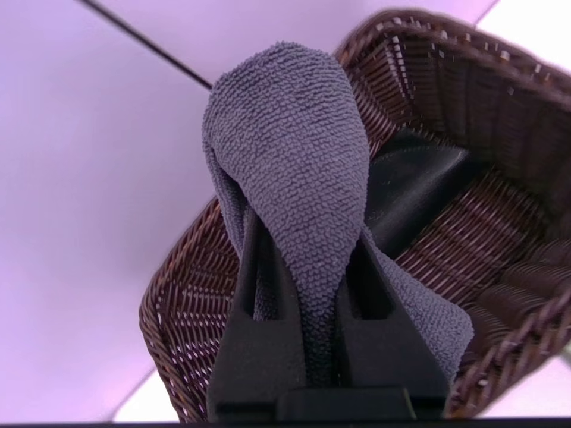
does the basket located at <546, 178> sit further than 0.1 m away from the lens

Yep.

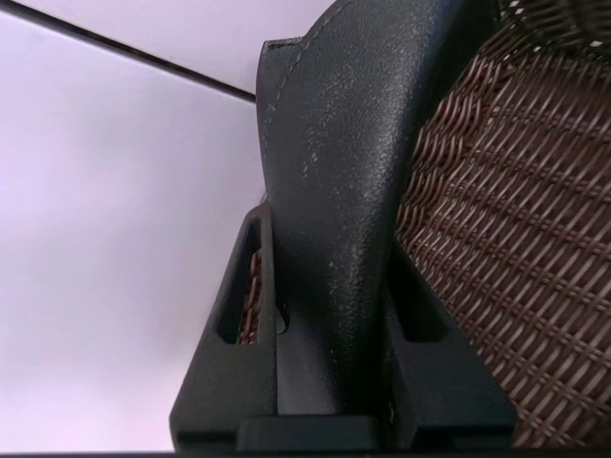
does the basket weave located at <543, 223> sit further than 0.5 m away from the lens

Nope.

